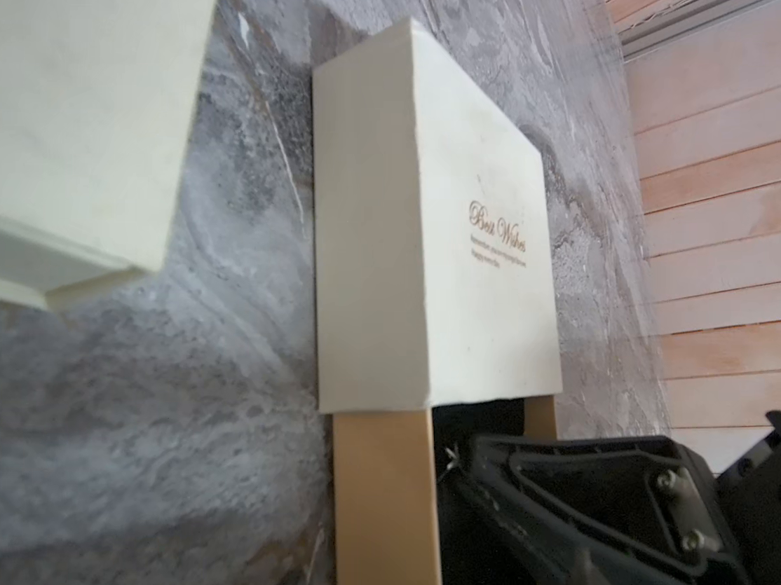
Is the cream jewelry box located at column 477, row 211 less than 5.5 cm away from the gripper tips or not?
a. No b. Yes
a

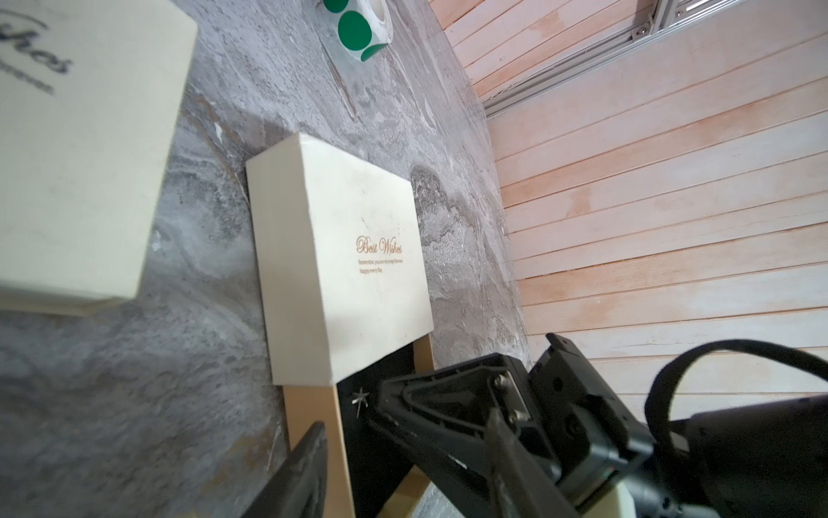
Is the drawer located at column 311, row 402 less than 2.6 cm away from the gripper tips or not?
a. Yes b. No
b

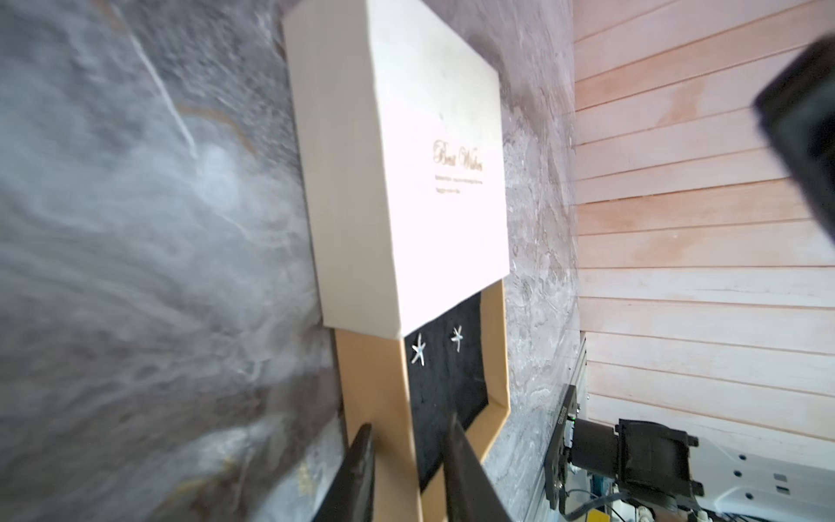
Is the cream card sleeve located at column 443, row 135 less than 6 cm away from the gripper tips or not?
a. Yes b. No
b

